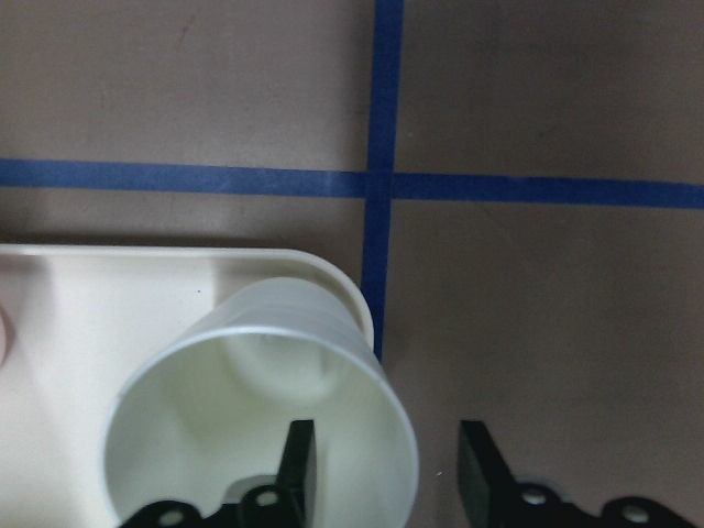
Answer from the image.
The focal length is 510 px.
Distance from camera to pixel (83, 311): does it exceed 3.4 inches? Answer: yes
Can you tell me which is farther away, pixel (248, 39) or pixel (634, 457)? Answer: pixel (634, 457)
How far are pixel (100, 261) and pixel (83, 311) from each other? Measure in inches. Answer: 0.9 inches
